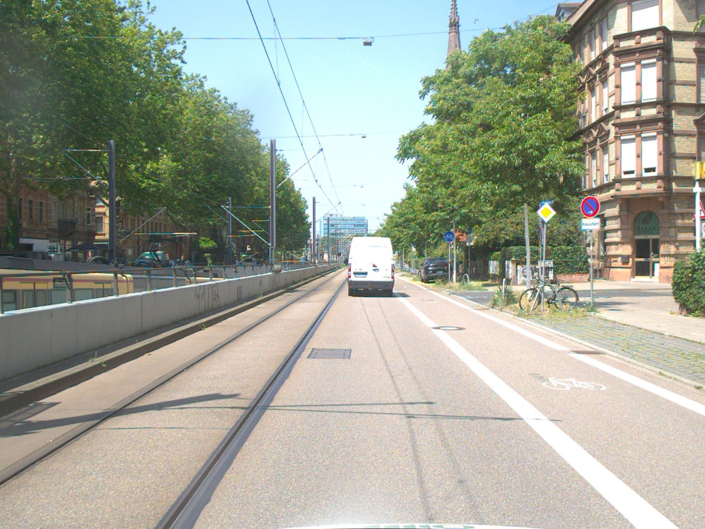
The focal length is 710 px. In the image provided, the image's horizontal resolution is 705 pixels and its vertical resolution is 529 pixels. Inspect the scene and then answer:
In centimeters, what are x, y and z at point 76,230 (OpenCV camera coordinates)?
(-3008, -348, 7870)

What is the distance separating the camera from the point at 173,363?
10.9 metres

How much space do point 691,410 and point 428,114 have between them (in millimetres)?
42140

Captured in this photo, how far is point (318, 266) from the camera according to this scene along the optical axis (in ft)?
229

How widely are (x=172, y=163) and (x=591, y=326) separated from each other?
6492 cm

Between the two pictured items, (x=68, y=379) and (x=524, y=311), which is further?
(x=524, y=311)

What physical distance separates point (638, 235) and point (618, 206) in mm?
1882

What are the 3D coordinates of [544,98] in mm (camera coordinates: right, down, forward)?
(6052, -4976, 22173)

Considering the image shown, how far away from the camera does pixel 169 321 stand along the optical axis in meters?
15.4

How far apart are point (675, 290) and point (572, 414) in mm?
13232

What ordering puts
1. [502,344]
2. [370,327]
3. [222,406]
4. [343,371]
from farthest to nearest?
1. [370,327]
2. [502,344]
3. [343,371]
4. [222,406]

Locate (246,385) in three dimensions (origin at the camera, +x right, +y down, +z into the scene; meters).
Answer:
(-1.31, 1.42, 8.88)

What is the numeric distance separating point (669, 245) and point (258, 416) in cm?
3566

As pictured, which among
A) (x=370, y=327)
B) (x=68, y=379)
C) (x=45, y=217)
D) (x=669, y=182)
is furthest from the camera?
(x=45, y=217)

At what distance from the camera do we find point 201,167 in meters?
79.1

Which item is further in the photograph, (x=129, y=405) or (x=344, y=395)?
(x=344, y=395)

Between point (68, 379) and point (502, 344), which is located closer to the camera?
point (68, 379)

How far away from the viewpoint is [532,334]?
15.3m

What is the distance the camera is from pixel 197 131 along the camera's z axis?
246ft

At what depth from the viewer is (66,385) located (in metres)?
8.62

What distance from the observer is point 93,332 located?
11.0 m

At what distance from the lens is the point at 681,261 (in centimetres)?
1869

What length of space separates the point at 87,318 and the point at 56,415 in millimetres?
3524
